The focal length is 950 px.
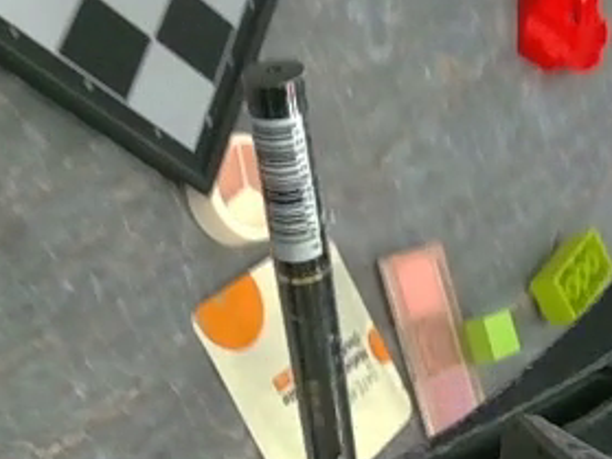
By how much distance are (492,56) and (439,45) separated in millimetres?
52

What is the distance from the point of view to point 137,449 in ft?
1.253

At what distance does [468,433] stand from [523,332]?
0.380 meters

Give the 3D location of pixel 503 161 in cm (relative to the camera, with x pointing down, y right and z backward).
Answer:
(-4.1, 12.2, -60.8)

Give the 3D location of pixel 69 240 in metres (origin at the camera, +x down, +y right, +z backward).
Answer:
(0.005, -0.097, -0.386)

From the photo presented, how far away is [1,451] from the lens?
0.343 metres

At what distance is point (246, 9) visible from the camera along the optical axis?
457 millimetres

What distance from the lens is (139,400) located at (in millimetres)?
389

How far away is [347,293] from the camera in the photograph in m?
0.484

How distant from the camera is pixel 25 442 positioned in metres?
0.351

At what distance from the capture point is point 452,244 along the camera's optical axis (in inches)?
21.83

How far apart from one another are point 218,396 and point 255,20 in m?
0.177

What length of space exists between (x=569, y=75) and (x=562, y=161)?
0.229ft

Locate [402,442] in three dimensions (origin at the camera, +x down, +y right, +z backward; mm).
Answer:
(111, 50, -488)

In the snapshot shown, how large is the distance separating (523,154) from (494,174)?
37 millimetres

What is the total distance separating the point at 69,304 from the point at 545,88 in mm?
403

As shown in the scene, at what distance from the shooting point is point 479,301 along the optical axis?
55.9 cm

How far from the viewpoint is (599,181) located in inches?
26.94
